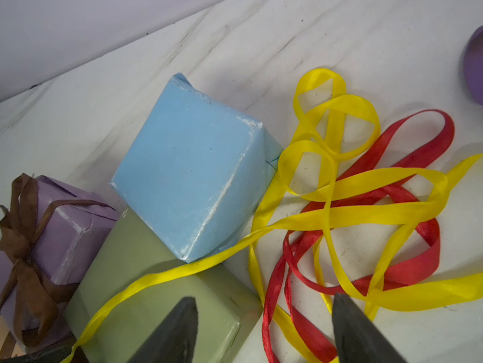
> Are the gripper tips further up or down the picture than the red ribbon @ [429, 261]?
down
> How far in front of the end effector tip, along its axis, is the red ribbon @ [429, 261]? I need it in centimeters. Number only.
8
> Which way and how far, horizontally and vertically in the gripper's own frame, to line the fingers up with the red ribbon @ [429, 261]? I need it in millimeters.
140 to the right / 52 down
